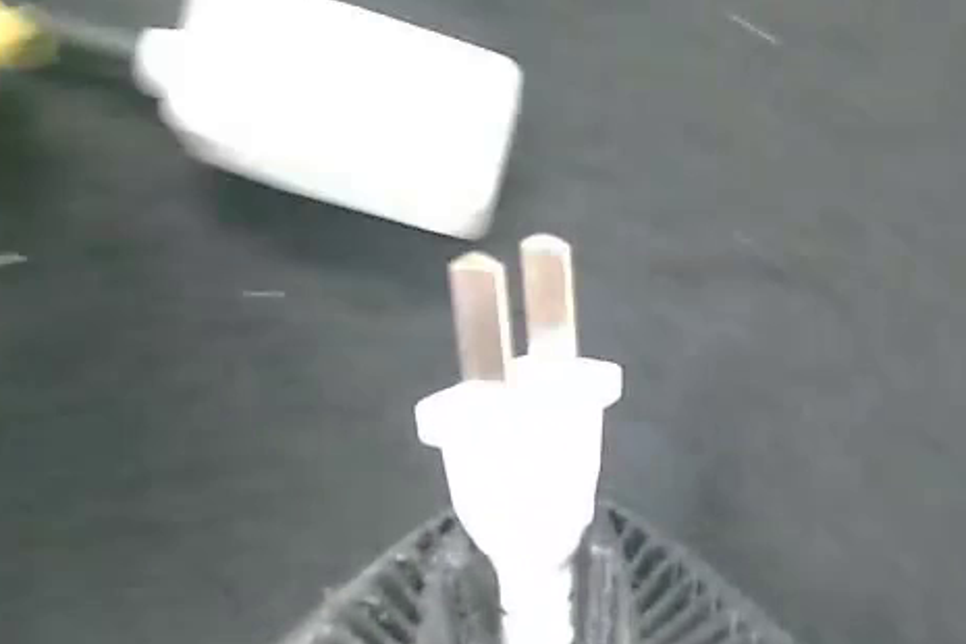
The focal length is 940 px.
Does the outlet socket surpass 0.014 meters in width?
Answer:
Yes.
Which of these is closer to the viewer: the outlet socket or the two-prong plug?
Answer:
Going with the two-prong plug.
How distant is the two-prong plug at (518,433) from the outlet socket at (337,98)? In metres, please.
Answer:
Just about 0.080 meters.
